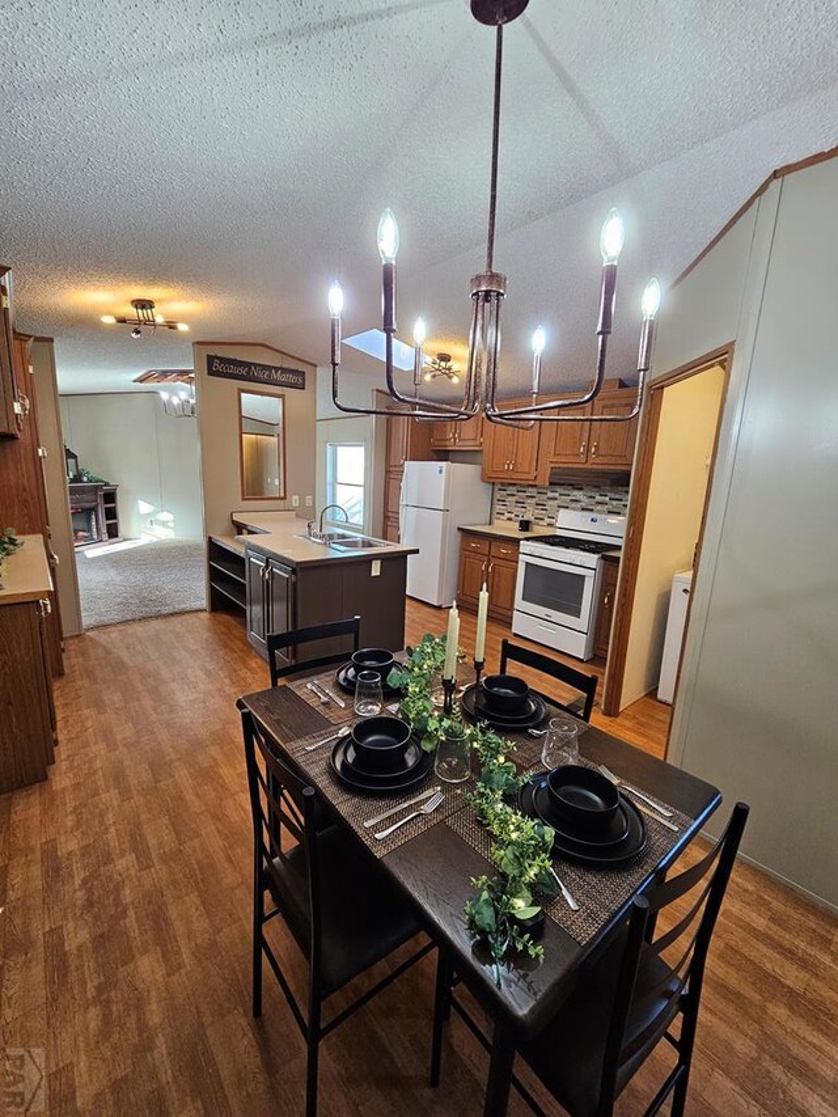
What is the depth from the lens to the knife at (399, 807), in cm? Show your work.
Edges: (363, 827), (440, 788)
Real size across the view ≈ 21.2 cm
Apparent size = √((440 − 363)² + (827 − 788)²) = 86 px
Focal length ≈ 460 px
Depth = focal length × real size ÷ apparent size = 460 × 21.2 ÷ 86 = 113.4 cm
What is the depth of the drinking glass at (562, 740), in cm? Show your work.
Edges: (554, 717), (554, 768)
Real size across the view ≈ 14.6 cm
Apparent size = 768 − 717 = 51 px
Depth = focal length × real size ÷ apparent size = 460 × 14.6 ÷ 51 = 131.7 cm
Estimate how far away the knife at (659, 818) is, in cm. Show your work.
Edges: (635, 804), (679, 831)
Real size across the view ≈ 12.7 cm
Apparent size = √((679 − 635)² + (831 − 804)²) = 52 px
Depth = focal length × real size ÷ apparent size = 460 × 12.7 ÷ 52 = 112.3 cm
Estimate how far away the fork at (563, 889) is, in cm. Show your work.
Edges: (550, 869), (577, 911)
Real size across the view ≈ 10.1 cm
Apparent size = √((577 − 550)² + (911 − 869)²) = 50 px
Depth = focal length × real size ÷ apparent size = 460 × 10.1 ÷ 50 = 92.9 cm
